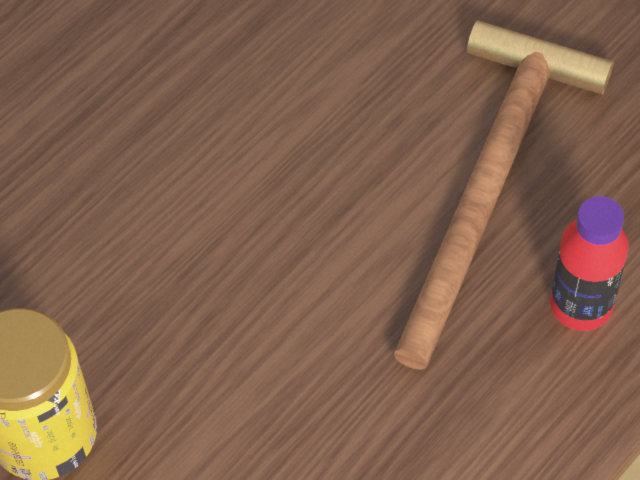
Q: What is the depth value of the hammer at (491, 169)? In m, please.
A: 1.27 meters
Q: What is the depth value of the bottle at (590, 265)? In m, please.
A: 1.16 meters
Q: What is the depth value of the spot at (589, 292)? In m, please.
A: 1.18 meters
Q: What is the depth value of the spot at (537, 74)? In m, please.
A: 1.32 meters
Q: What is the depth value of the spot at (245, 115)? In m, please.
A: 1.33 meters
